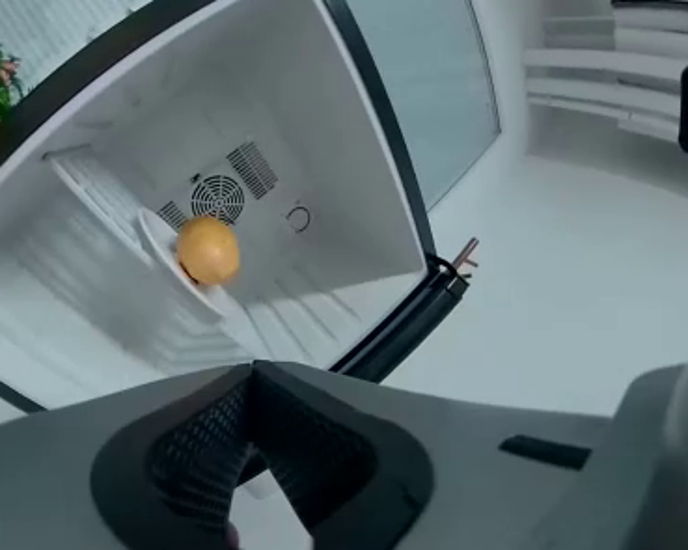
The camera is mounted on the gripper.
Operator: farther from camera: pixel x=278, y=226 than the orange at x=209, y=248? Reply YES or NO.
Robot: YES.
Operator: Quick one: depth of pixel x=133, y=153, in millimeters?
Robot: 263mm.
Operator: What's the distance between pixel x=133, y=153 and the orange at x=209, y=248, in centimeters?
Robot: 18.4cm.
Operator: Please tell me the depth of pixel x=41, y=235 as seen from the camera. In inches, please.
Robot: 8.6in.
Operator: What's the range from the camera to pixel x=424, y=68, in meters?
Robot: 0.855m.
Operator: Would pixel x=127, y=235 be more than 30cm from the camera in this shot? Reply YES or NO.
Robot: NO.
